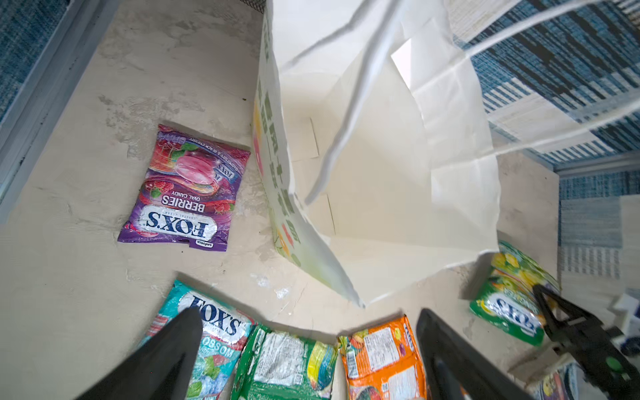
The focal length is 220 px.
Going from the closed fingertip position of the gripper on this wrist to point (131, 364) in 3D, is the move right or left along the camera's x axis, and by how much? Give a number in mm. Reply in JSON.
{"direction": "left", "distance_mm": 49}

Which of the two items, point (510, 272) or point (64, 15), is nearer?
point (64, 15)

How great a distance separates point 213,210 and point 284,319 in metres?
0.20

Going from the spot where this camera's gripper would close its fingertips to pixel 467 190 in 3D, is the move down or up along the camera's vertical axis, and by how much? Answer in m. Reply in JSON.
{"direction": "up", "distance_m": 0.053}

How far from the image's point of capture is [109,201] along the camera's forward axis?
30.6 cm

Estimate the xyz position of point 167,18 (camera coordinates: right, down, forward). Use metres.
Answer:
(-0.225, -0.262, 0.359)

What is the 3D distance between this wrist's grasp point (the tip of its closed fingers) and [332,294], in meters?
0.32

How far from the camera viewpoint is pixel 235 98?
0.38 meters

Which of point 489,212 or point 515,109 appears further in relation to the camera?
point 515,109

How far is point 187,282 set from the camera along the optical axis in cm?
32.6

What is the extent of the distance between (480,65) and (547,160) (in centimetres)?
44.7

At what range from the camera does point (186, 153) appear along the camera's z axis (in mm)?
316

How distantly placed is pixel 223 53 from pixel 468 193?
40.5cm

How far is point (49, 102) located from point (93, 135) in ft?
0.24

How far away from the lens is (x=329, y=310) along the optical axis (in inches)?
15.26

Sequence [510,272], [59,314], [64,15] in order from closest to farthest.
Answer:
[59,314] → [64,15] → [510,272]

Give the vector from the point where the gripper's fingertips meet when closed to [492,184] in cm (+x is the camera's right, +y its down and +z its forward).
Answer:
(14.0, -5.7, 7.4)

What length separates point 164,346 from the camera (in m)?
0.07

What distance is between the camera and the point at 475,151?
0.577 feet

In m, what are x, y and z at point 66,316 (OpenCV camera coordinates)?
(-0.300, 0.145, 0.278)

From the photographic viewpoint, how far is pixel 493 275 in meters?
0.47

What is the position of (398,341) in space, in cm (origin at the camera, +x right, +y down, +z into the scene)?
(16.5, 25.0, 40.3)

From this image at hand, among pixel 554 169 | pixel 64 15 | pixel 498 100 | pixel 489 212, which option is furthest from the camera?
pixel 554 169

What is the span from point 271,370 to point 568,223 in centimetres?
90.0

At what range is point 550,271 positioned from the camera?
60.3 centimetres

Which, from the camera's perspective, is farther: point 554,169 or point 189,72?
point 554,169

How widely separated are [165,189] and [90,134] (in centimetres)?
13.0
